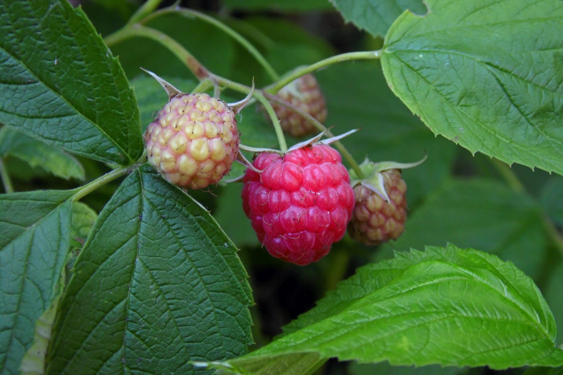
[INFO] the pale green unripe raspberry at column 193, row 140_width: 1.5 centimetres
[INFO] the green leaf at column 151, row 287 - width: 3.3 centimetres
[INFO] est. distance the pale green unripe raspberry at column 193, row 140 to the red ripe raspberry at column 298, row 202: 2.1 centimetres
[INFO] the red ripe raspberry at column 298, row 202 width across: 1.9 centimetres
